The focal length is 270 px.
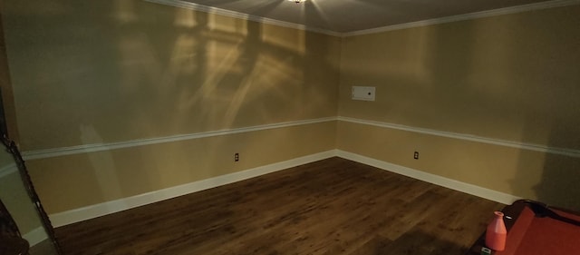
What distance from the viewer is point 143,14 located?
2689mm

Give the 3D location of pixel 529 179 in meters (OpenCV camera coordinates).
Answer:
(2.58, 0.56, 2.95)

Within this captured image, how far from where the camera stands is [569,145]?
269 cm

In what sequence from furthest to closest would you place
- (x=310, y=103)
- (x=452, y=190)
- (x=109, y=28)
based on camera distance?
(x=310, y=103), (x=452, y=190), (x=109, y=28)

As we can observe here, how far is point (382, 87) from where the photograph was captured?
418 centimetres

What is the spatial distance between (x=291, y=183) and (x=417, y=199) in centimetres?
153

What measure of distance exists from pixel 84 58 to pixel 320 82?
10.2ft

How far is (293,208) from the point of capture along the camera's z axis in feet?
9.63

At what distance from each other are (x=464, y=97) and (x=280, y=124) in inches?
94.8

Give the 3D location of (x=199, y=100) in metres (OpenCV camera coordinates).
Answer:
(-1.05, -0.32, 3.18)

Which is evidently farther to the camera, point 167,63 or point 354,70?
point 354,70

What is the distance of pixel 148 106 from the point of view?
284 cm

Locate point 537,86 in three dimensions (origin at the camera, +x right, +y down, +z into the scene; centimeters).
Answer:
(256, -42, 282)

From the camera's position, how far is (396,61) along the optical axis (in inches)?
156

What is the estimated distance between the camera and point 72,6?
2.33 metres

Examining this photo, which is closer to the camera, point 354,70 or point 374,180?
point 374,180

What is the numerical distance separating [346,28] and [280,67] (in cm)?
123

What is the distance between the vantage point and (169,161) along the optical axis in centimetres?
306

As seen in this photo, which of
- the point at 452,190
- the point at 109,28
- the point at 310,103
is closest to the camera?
the point at 109,28

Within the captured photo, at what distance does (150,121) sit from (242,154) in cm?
123

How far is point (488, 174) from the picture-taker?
3.25 meters

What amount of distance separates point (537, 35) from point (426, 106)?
1.32m

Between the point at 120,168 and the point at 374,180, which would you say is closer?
the point at 120,168
